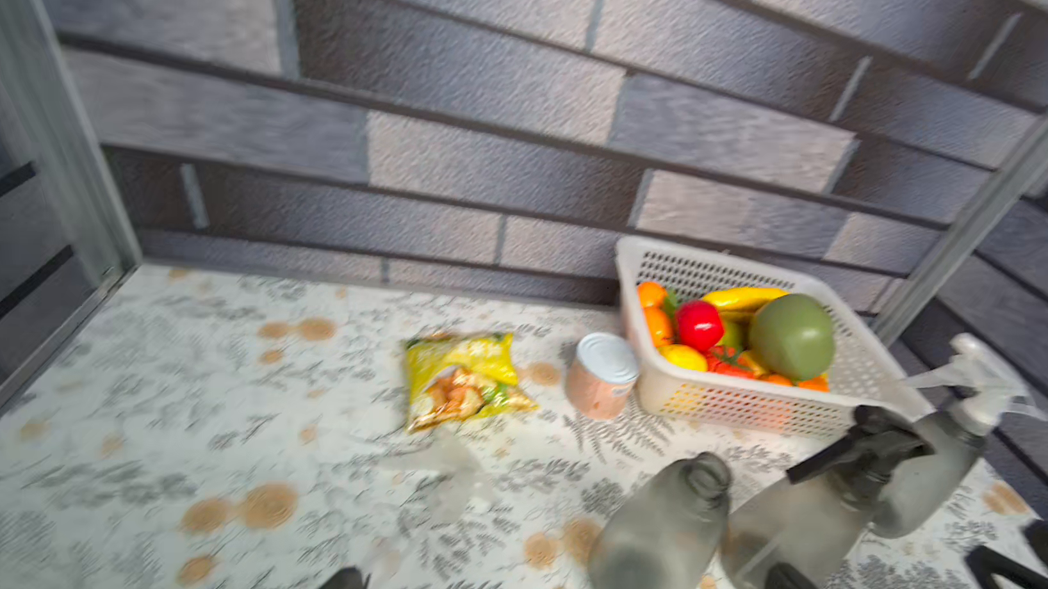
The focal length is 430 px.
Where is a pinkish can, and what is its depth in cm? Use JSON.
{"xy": [602, 375], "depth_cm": 46.2}
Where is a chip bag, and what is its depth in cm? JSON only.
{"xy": [461, 372], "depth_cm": 43.4}
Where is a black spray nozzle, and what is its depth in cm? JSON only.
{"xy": [880, 442], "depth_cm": 27.3}
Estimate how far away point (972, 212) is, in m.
0.71
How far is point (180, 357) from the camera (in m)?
0.42
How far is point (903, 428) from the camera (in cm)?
27.2
